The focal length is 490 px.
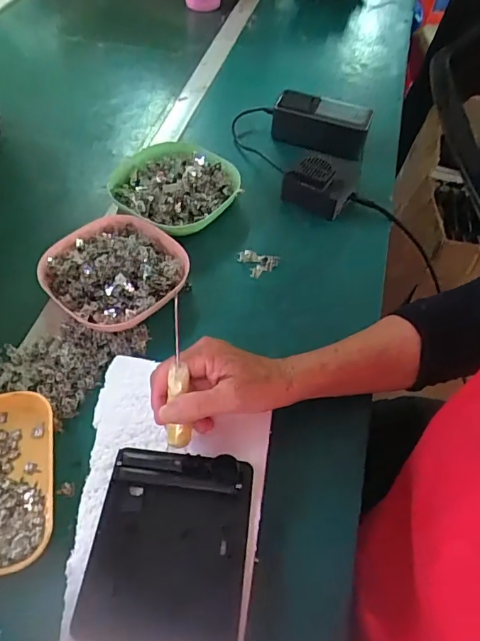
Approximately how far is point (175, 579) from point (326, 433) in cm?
17.5

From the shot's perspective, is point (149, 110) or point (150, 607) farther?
point (149, 110)

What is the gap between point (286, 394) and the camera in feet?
1.315

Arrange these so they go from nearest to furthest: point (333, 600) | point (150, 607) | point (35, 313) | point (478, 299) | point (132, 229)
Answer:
1. point (150, 607)
2. point (333, 600)
3. point (478, 299)
4. point (35, 313)
5. point (132, 229)

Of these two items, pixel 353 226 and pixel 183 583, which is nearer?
pixel 183 583

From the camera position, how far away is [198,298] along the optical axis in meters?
0.519

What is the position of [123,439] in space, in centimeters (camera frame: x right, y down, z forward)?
(-9.8, 10.0, 41.3)

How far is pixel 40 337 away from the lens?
48.7cm

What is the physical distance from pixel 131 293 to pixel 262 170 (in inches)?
10.75

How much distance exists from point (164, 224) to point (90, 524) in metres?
0.336

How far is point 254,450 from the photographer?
0.410 metres

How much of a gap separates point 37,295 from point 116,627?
30.7 centimetres

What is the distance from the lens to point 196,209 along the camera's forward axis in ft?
1.901

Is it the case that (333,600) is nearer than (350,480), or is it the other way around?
(333,600)

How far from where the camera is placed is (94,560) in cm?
35.5

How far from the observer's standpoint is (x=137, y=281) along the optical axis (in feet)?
1.621

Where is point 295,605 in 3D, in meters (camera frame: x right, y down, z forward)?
(0.043, 0.219, 0.379)

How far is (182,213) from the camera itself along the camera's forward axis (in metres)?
0.577

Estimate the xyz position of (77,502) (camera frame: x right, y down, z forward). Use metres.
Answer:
(-0.128, 0.144, 0.389)

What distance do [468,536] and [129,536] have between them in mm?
235

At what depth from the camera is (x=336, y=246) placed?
0.585m

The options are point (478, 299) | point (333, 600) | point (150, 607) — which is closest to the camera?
point (150, 607)

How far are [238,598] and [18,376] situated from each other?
268mm
